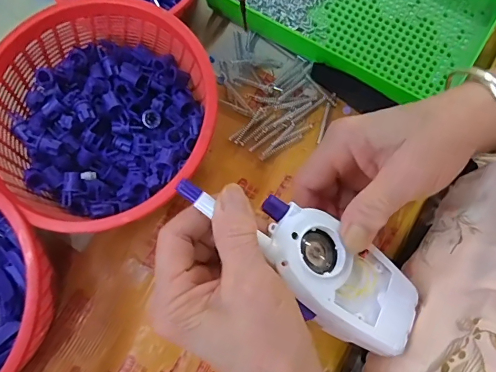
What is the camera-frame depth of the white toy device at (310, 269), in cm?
24.6
